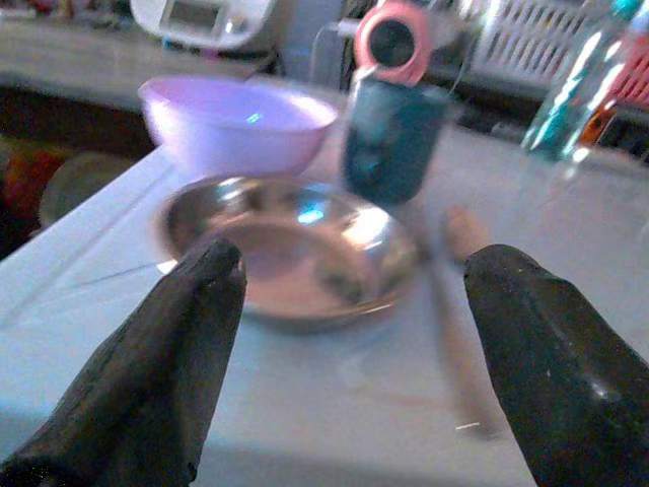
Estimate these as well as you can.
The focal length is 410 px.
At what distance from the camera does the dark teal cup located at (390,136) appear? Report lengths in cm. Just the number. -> 30.1
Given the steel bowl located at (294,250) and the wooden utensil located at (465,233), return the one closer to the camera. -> steel bowl
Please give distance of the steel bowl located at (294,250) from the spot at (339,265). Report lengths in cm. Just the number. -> 2.8
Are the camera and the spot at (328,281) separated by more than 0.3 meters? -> No
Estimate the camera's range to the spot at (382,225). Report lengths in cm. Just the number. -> 25.8
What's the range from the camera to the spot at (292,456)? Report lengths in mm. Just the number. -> 145
